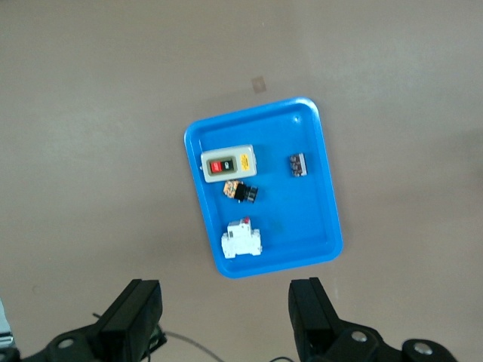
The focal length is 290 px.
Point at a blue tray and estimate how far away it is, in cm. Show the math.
Location: (292, 211)
Opposite edges: (248, 109), (279, 270)
Span in pixels = sqrt((279 - 248)^2 + (270 - 109)^2) = 164 px
Real span: about 33.2 cm
Distance from the camera = focal length * real span / span in pixels = 290 * 33.2 / 164 = 58.7 cm
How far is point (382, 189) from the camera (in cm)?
59.5
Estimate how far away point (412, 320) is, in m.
0.64
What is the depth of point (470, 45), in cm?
53.9
